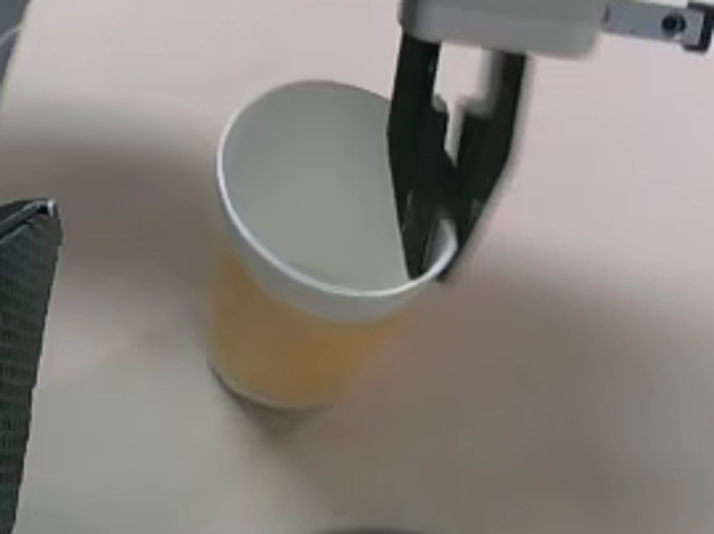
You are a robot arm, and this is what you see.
Looking through the camera, the spot at column 347, row 136 is about 29 centimetres away.
The spot at column 252, row 323 has a depth from the camera of 30 centimetres.
Seen from the camera, the spot at column 646, row 22 lies at a depth of 23 centimetres.
The vector from the spot at column 646, row 22 to the spot at column 397, row 281 has a length of 11 centimetres.
The picture puts the spot at column 159, row 387 at a depth of 34 centimetres.
Looking through the camera, the spot at column 281, row 104 is about 28 centimetres away.
Measured point to point, the spot at column 358, row 104 and the spot at column 281, row 104 are 2 centimetres apart.
The spot at column 358, row 104 is at a depth of 29 centimetres.
